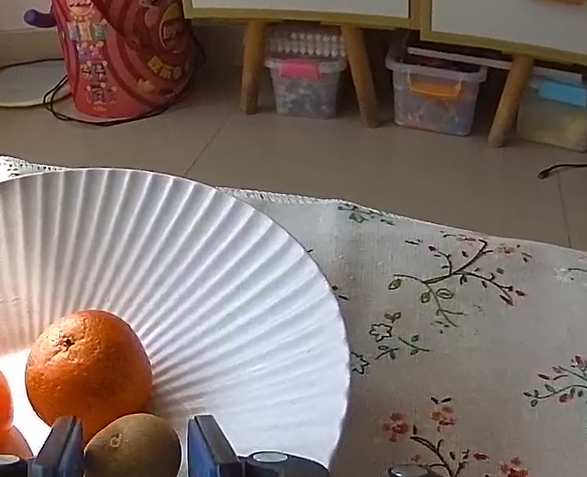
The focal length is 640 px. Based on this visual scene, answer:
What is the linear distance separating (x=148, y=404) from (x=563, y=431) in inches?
5.88

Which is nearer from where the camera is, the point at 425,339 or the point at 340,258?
the point at 425,339

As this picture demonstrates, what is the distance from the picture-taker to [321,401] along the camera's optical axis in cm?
17.1

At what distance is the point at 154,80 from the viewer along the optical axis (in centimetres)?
113.6

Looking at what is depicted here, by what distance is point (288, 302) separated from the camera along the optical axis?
207mm

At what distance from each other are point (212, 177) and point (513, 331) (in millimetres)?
785

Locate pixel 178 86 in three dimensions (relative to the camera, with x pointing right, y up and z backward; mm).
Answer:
(-211, 291, -1179)

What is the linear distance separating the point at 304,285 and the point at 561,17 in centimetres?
85.7

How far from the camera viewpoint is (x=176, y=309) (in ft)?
0.743

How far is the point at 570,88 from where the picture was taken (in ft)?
3.190

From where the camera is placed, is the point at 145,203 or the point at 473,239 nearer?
the point at 145,203

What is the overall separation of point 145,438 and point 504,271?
0.645ft

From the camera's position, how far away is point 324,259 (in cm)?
27.6

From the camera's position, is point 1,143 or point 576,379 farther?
point 1,143

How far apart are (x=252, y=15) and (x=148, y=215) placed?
0.828 meters

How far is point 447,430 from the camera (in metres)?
0.210

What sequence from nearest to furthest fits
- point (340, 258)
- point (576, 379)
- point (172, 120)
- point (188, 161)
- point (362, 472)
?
point (362, 472) < point (576, 379) < point (340, 258) < point (188, 161) < point (172, 120)

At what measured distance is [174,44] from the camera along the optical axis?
44.71 inches

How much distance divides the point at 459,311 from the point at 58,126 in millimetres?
1047

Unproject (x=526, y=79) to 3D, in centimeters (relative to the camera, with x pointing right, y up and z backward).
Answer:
(39.4, 25.8, -98.1)

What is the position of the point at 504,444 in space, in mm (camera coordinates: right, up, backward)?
(76, -69, -206)

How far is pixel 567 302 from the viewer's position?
0.267m

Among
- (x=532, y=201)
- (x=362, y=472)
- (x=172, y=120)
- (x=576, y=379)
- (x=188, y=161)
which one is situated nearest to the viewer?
(x=362, y=472)
